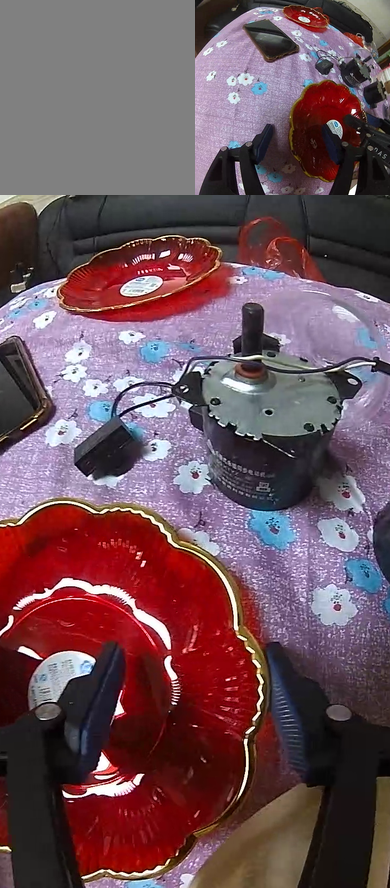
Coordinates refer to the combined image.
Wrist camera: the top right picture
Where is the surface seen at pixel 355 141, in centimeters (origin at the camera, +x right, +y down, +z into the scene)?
(12.8, 8.9, 14.0)

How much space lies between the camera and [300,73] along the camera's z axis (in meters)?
0.163

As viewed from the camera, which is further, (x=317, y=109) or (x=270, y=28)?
(x=270, y=28)

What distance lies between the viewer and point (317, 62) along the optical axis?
184 mm

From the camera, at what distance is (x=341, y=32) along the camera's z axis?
0.821 metres

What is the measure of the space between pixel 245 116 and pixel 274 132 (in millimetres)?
46

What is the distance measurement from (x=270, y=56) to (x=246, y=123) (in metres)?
0.117

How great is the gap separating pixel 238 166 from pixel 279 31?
280mm

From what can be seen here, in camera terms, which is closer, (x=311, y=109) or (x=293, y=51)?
(x=311, y=109)

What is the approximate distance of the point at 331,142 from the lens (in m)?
0.078

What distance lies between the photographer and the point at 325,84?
0.147 metres

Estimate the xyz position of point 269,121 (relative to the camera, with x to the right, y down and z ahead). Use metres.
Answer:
(-0.033, 0.033, 0.124)

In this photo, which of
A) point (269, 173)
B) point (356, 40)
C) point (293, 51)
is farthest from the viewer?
point (356, 40)

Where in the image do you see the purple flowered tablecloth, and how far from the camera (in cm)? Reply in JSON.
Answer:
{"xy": [229, 112], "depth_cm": 10.9}

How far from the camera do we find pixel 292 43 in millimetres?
175

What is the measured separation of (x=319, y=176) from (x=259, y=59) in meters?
0.206

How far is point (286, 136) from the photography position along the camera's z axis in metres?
0.123

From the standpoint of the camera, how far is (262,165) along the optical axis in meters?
0.099

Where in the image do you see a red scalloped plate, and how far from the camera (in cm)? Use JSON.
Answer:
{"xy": [319, 102], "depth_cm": 14.9}
